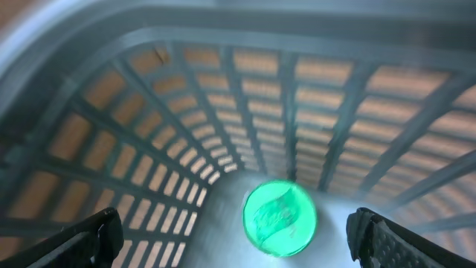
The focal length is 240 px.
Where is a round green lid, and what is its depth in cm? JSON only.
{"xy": [280, 212], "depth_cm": 21.0}
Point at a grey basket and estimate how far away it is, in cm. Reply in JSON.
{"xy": [164, 94], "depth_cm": 17.6}
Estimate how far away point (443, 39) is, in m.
0.080
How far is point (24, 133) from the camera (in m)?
0.124
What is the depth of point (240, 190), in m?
0.311
